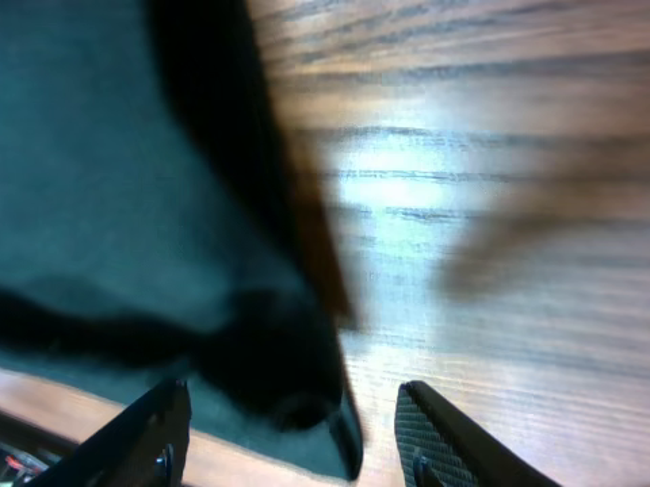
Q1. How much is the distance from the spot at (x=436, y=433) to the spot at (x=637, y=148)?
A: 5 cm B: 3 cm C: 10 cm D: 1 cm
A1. A

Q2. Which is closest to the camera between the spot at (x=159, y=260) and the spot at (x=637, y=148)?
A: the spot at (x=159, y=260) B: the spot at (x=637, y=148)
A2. B

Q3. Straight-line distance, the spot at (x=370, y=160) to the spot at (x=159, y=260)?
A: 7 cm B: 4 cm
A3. A

